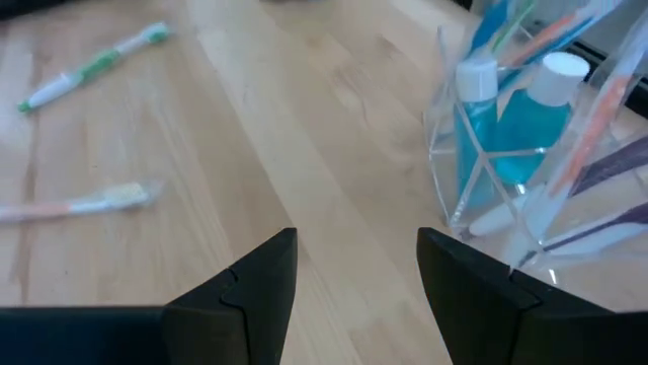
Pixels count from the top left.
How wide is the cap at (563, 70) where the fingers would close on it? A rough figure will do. 2 cm.
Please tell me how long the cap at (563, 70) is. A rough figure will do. 3 cm.
